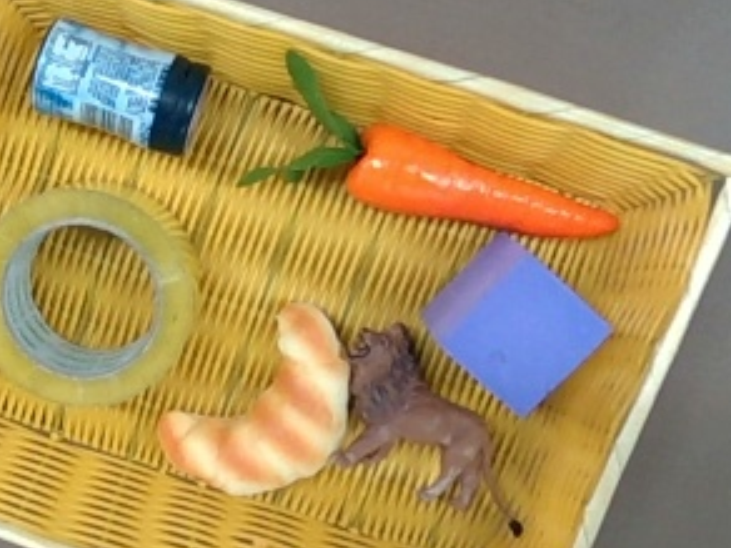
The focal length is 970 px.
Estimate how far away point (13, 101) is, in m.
0.509
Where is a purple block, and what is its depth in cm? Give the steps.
Location: (504, 319)
Edge pixels: (461, 272), (565, 376)
Span in the image = √((565 - 461)² + (376 - 272)²) = 147 px
Physical span ≈ 7.4 cm
Distance from the camera = focal length × physical span / span in the image = 970 × 7.4 / 147 = 48.8 cm
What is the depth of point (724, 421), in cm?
53.3
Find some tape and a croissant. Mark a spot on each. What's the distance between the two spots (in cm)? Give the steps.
Tape: at (71, 374), depth ≈ 49.3 cm
Croissant: at (254, 451), depth ≈ 51.1 cm
Gap across the image ≈ 10.2 cm
Depth gap = 51.1 - 49.3 = 1.8 cm
Total distance = √(gap across the image² + depth gap²) = √(10.2² + 1.8²) = 10.4 cm
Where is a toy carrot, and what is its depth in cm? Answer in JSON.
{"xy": [404, 173], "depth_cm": 47.8}
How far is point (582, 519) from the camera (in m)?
0.482
